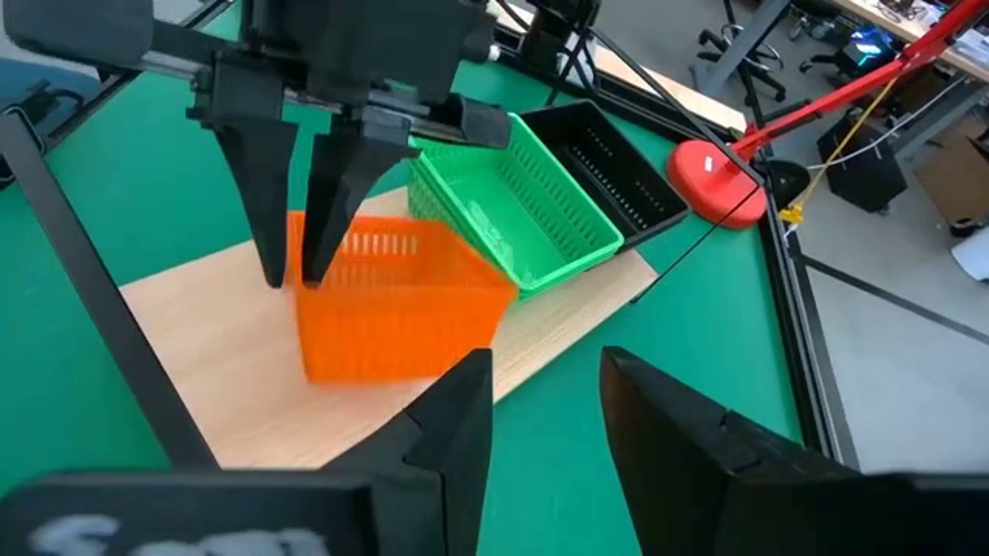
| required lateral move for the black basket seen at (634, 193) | right |
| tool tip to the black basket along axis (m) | 0.363 |
